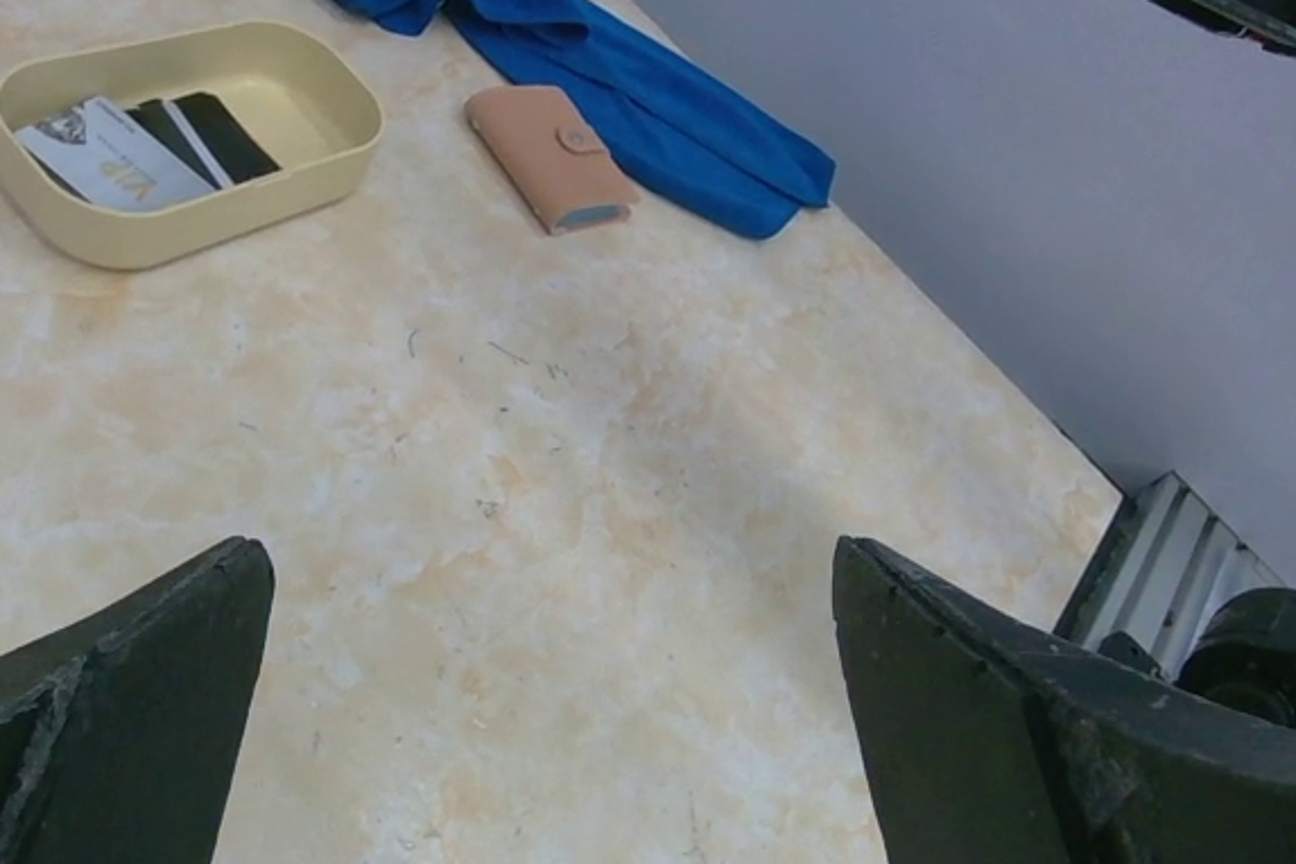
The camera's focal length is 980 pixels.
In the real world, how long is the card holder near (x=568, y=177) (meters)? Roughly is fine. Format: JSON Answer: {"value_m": 0.11}
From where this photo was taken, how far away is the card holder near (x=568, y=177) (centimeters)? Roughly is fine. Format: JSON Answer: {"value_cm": 61}
